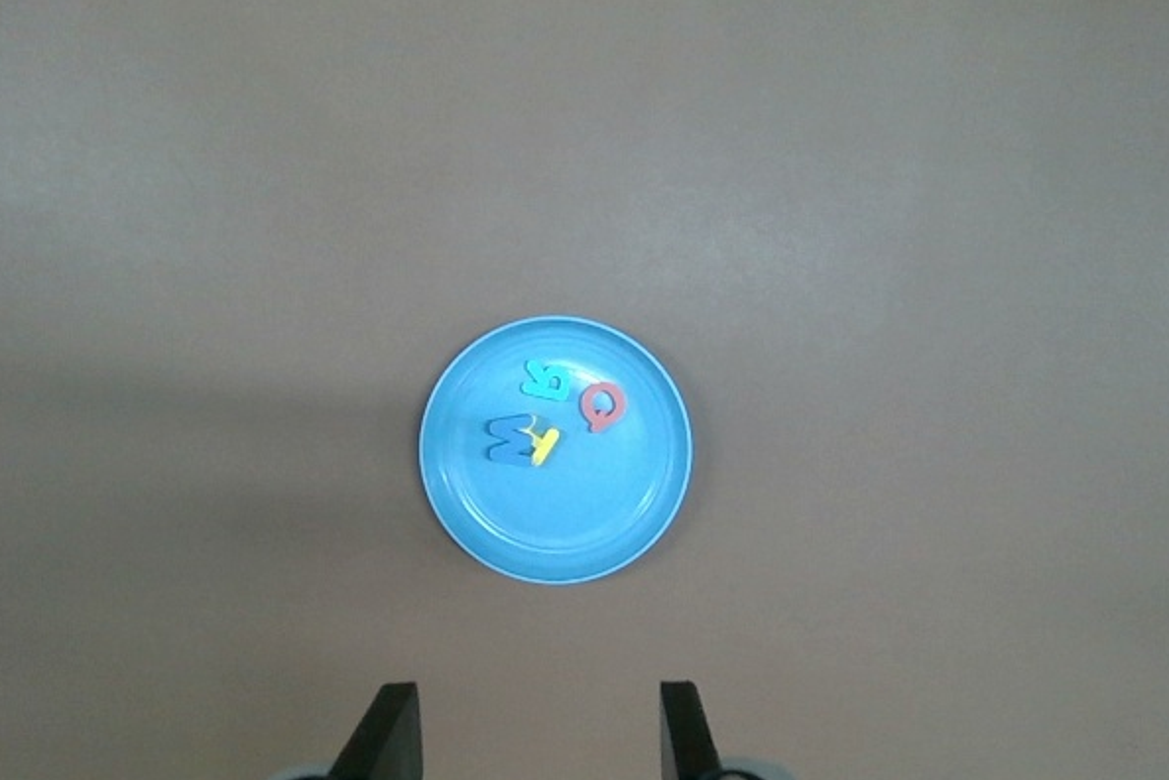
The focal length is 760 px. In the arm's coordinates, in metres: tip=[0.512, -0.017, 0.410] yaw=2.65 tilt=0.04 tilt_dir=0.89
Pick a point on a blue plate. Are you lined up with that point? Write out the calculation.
Blue plate: pixel (555, 444)
Where the gripper would land: (572, 433)
Error right in the picture ≈ -0.012 m
Error up in the picture ≈ -0.007 m
Picture right, in the arm's axes = (cos(yaw), sin(yaw)) = (cos(2.65), sin(2.65)) = (-0.882, 0.472)
Picture up, in the arm's axes = (-sin(yaw), cos(yaw)) = (-0.472, -0.882)
Move = error right × picture right + error up × picture up = -0.012 × (-0.882, 0.472) + (-0.007) × (-0.472, -0.882) = (0.014, 0.001) m
Target = tip + move = (0.512, -0.017) + (0.014, 0.001) = (0.526, -0.016) m
Distance to move = √(0.014² + 0.001²) = 0.014 m
Lined up (within 0.02 m)? 0.014 < 0.02, so yes
